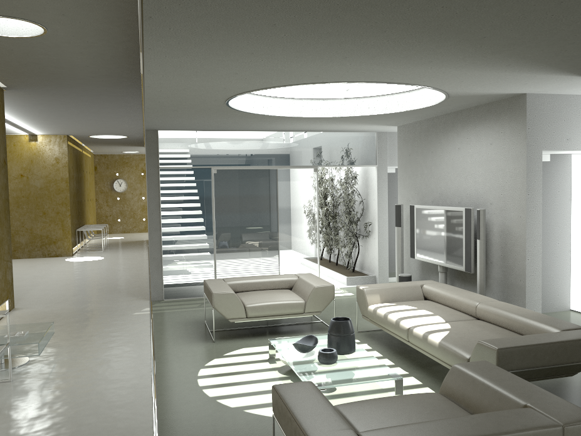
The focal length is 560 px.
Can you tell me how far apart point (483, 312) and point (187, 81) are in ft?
11.5

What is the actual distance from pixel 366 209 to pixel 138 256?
7.36 m

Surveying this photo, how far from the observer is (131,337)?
264 inches

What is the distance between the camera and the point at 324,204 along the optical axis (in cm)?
1180

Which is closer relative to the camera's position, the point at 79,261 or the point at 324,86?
the point at 324,86

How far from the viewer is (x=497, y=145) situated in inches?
250

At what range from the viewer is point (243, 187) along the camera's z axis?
9118 mm

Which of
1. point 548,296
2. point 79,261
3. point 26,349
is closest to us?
point 26,349

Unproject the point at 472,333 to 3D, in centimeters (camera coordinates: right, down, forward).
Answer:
(162, 102, 489)

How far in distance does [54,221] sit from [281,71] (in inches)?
487

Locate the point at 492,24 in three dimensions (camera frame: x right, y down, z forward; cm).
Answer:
(121, -116, 331)

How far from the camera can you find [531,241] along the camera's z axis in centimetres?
595

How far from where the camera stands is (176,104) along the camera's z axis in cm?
621

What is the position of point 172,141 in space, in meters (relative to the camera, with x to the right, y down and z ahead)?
(-1.86, -1.21, 8.84)

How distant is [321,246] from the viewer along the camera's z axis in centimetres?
1361

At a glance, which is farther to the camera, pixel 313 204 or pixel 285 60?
pixel 313 204

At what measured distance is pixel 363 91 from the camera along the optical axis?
7157mm

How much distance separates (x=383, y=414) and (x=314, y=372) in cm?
148

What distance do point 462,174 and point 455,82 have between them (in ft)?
7.03

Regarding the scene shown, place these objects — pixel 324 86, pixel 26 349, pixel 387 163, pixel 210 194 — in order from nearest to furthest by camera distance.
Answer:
pixel 26 349
pixel 324 86
pixel 210 194
pixel 387 163

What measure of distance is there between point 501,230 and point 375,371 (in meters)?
2.66

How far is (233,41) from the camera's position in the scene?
3.61m

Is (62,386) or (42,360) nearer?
(62,386)
